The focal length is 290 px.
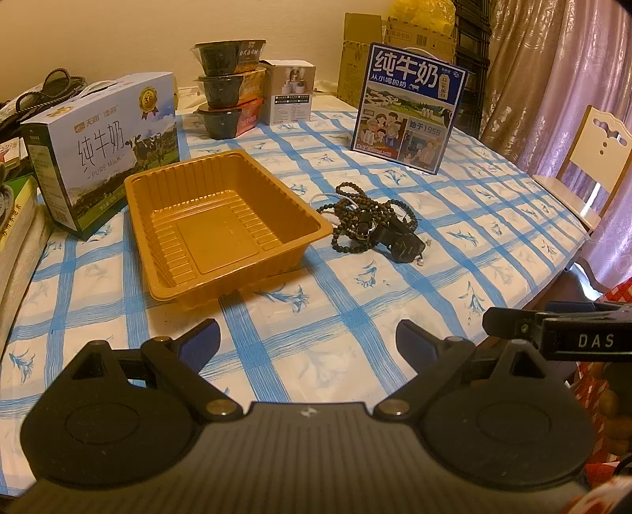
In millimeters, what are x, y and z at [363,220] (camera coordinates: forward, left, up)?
(447, -87, 46)

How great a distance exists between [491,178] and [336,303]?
0.70 meters

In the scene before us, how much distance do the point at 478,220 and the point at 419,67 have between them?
0.36 m

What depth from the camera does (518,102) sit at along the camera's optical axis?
1385 millimetres

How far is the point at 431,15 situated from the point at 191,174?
1.45 m

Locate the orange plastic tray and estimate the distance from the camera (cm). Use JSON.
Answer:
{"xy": [221, 222], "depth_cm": 44.1}

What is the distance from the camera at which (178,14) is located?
0.85 meters

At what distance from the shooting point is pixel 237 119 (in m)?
0.68

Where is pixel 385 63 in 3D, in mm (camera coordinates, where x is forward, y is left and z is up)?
(548, -176, 420)

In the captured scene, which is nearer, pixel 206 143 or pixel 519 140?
pixel 206 143

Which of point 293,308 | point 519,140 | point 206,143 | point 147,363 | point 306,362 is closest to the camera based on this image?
point 147,363

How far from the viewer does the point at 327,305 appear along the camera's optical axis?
0.34m

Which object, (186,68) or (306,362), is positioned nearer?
(306,362)

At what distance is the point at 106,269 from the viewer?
33.9cm

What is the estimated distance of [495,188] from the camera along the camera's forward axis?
2.261 ft

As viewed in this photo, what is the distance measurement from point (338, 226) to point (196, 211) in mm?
231

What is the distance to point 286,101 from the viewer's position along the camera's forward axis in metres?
0.76

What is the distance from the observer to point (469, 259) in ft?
1.43
